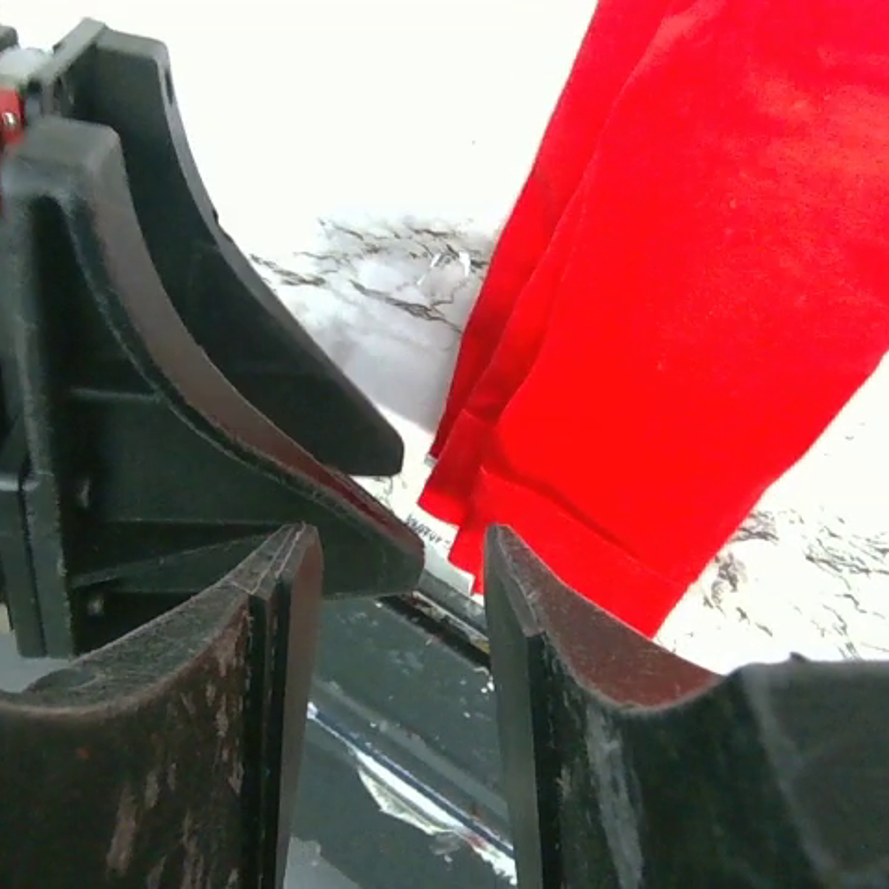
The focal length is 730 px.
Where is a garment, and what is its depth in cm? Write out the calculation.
Pixel: (801, 171)
Opposite edges: (564, 220), (877, 362)
Apparent size = sqrt((877 - 564)^2 + (362 - 220)^2) = 344 px
Physical size ≈ 8.4 cm
Depth = focal length * physical size / apparent size = 730 * 8.4 / 344 = 17.8 cm
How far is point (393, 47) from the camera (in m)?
0.212
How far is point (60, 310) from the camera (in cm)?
10.9
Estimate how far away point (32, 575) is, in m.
0.132
